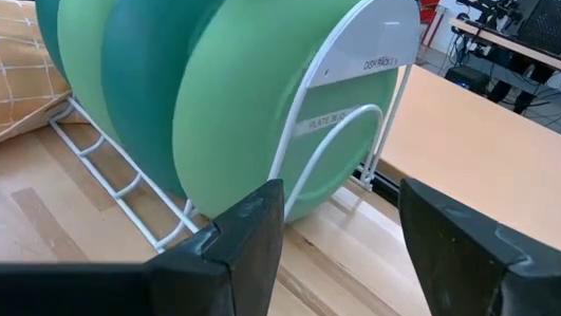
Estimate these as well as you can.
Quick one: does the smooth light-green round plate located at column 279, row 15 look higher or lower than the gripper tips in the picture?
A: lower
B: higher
B: higher
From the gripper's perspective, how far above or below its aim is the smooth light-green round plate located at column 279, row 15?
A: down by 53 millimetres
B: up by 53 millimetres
B: up by 53 millimetres
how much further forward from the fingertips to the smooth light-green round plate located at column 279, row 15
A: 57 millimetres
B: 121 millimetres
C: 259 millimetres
B: 121 millimetres
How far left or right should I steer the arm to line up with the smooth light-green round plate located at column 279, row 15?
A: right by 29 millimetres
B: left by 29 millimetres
B: left by 29 millimetres
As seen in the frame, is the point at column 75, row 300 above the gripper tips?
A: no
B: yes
A: no
